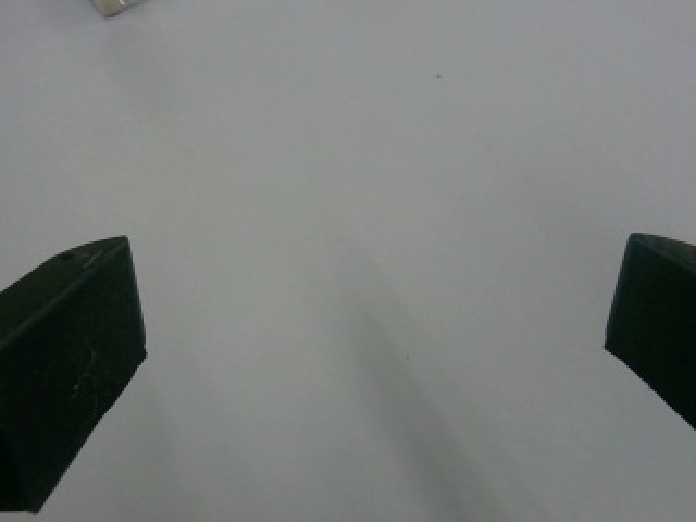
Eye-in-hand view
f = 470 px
> How far into the scene is pixel [75, 338], counting from the camera (centimeters)?
around 6.8cm
> How far into the scene is pixel [51, 46], counting from the camera (centimeters)?
around 26.4cm
> How far into the scene is pixel [392, 175], counting from the camera (centimeters)?
around 21.9cm
> How far into the scene is pixel [625, 201], counting from the camera (centimeters)?
around 20.9cm
> How far into the scene is pixel [649, 362], counting from the camera (centimeters)?
around 8.2cm
